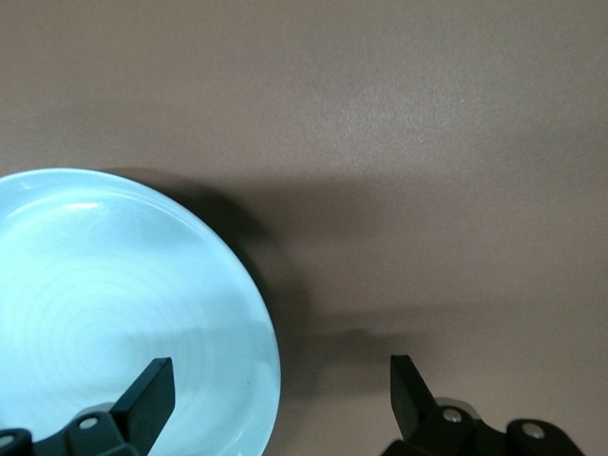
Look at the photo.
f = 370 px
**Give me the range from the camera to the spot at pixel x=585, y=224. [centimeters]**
16.4 cm

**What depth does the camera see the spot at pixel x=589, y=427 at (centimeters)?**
18.0 cm

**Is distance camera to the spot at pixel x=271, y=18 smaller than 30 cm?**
yes

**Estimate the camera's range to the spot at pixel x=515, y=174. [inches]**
6.4 in

